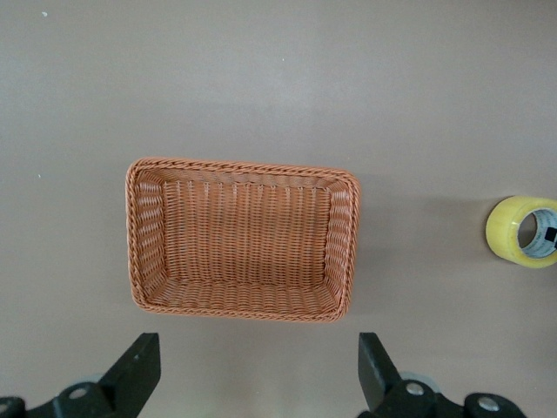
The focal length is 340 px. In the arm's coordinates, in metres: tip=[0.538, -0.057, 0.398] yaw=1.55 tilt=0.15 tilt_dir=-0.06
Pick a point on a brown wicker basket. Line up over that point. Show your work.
Brown wicker basket: pixel (240, 239)
Where the gripper would land: (276, 194)
Error right in the picture ~ -0.061 m
Error up in the picture ~ -0.076 m
Picture right, in the arm's axes = (cos(yaw), sin(yaw)) = (cos(1.55), sin(1.55)) = (0.021, 1.000)
Picture up, in the arm's axes = (-sin(yaw), cos(yaw)) = (-1.000, 0.021)
Move = error right * picture right + error up * picture up = -0.061 * (0.021, 1.000) + (-0.076) * (-1.000, 0.021) = (0.075, -0.063) m
New position = tip + move = (0.538, -0.057) + (0.075, -0.063) = (0.613, -0.120) m
Distance to move = sqrt(0.075**2 + (-0.063)**2) = 0.098 m
Lined up before the move (within 0.02 m)? 0.098 >= 0.02, so no
